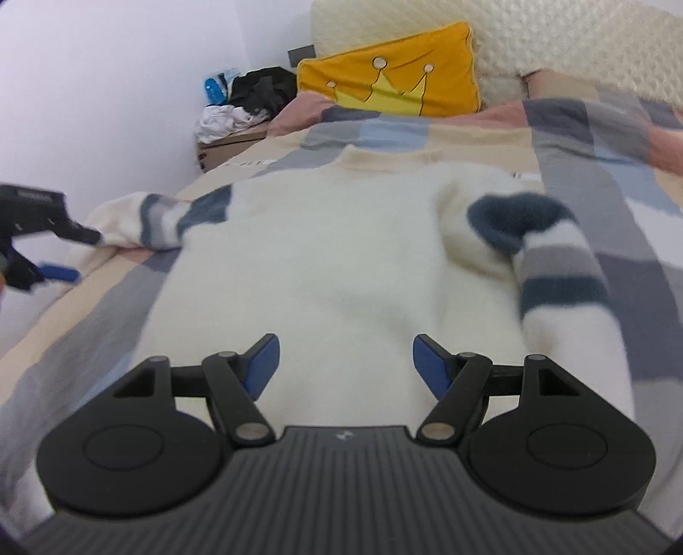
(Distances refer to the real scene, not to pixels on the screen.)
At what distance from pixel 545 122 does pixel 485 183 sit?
42.8 centimetres

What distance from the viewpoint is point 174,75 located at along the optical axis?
996 mm

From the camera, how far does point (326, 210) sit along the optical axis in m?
0.429

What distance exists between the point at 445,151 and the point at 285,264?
1.434 ft

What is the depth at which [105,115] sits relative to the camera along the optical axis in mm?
794

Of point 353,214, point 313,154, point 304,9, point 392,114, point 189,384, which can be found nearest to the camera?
point 189,384

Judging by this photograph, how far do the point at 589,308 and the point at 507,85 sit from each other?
93.8 cm

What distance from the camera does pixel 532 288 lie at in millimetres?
227

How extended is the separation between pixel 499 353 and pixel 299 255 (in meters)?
0.228

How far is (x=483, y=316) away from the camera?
24.8 cm

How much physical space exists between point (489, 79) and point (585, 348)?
987 mm

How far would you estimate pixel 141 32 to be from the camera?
2.567 feet

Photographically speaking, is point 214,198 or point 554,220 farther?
point 214,198

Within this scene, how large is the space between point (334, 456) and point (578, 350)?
7.69 inches

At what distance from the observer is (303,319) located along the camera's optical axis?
0.854ft

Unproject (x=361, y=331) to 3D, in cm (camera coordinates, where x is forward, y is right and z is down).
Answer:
(23.2, 0.8, 5.0)

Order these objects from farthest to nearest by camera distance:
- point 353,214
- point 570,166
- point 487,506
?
1. point 570,166
2. point 353,214
3. point 487,506

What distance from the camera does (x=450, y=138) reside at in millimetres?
646

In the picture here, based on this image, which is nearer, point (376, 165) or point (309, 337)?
point (309, 337)

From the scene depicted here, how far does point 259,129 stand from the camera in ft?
3.571

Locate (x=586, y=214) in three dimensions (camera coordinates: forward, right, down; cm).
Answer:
(35.2, 33.3, -7.0)

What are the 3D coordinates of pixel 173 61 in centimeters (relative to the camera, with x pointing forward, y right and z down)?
(96.6, -74.2, -84.9)

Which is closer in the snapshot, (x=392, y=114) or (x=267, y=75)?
(x=392, y=114)
